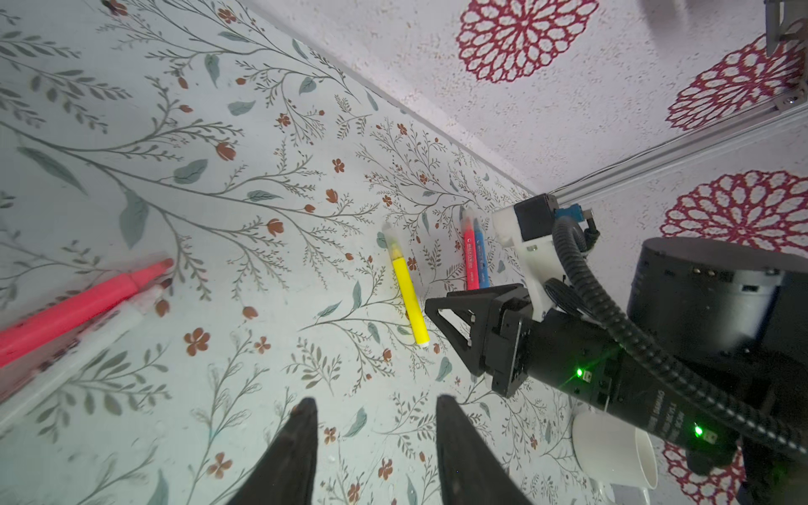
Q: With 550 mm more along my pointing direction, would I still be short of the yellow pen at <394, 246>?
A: no
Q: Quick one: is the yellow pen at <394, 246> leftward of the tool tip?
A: no
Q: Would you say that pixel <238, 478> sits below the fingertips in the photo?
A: yes
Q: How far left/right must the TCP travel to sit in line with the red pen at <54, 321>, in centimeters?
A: 18.0 cm to the left
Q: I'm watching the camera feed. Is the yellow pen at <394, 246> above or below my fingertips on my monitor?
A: above
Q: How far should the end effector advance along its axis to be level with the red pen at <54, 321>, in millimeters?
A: 65 mm
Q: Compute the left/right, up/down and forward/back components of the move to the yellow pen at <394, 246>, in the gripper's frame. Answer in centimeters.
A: 2.0 cm to the right, 6.3 cm down and 24.8 cm forward
